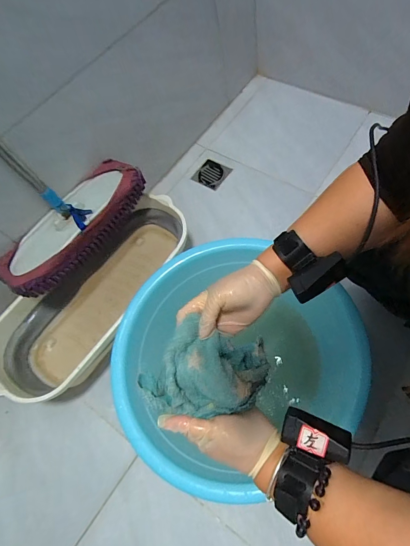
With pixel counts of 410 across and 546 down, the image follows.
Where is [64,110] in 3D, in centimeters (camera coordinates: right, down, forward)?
(-28.6, -34.0, 68.4)

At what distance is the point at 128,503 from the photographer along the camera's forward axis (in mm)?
639

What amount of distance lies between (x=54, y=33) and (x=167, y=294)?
0.53 metres

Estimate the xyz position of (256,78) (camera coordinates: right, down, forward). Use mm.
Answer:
(186, -671, 1051)

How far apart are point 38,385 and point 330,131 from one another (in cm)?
106.7

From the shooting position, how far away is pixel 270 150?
3.267ft

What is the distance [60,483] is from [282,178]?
0.93m

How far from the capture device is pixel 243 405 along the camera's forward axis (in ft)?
1.13

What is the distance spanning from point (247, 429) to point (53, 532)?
22.10 inches

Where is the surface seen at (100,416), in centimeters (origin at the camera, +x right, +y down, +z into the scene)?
(-23.1, 32.9, 73.6)

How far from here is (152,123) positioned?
0.87m

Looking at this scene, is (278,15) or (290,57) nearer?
(278,15)

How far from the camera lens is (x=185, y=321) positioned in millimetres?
384

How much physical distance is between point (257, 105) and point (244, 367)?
979 mm

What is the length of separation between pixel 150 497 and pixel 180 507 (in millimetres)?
64

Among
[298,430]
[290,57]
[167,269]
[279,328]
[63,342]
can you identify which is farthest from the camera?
[290,57]

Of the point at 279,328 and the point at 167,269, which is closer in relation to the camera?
the point at 167,269

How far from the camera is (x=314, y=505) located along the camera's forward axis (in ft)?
0.91

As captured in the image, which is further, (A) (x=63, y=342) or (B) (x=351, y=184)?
(A) (x=63, y=342)

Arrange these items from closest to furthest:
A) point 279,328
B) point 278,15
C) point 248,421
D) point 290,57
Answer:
1. point 248,421
2. point 279,328
3. point 278,15
4. point 290,57

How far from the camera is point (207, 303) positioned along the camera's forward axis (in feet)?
1.25

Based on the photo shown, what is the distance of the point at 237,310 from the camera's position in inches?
15.39

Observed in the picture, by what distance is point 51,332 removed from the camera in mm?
826
